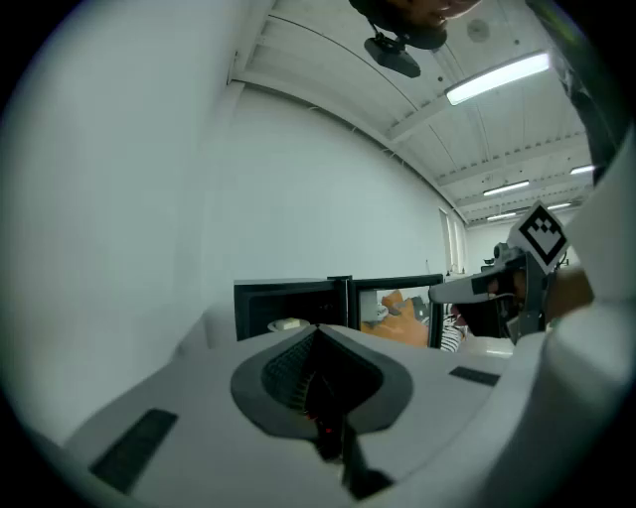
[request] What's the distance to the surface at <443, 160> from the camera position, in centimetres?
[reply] 207.2
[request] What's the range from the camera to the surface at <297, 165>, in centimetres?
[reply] 111.6
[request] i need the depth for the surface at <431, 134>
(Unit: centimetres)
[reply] 158.1
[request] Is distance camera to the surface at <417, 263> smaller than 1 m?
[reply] No.
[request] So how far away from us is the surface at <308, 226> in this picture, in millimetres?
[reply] 1093
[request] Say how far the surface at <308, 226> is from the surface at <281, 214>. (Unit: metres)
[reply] 0.215
